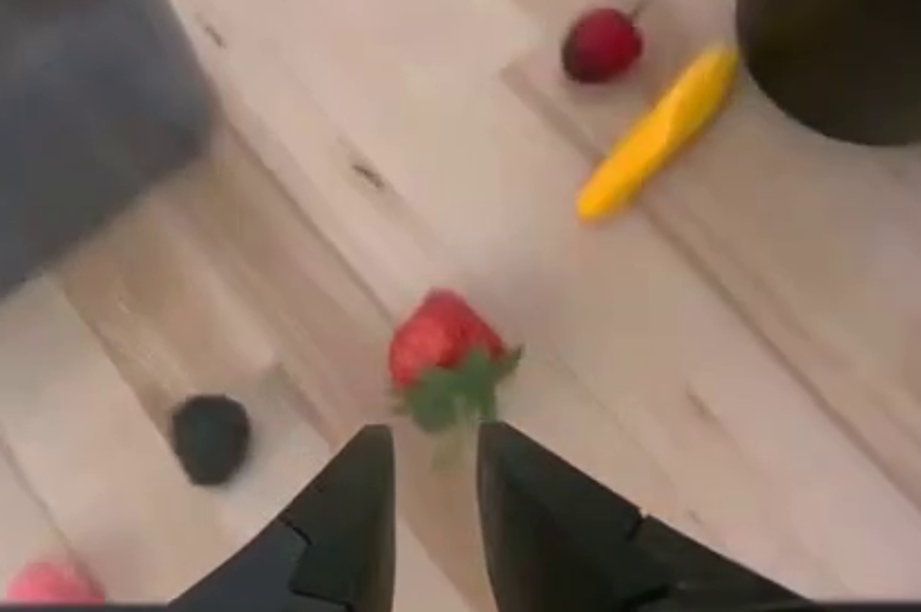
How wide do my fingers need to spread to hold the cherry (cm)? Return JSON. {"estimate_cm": 2.3}
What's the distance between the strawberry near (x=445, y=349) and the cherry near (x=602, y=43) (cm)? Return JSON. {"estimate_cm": 10.5}
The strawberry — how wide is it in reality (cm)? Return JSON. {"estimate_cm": 3.7}
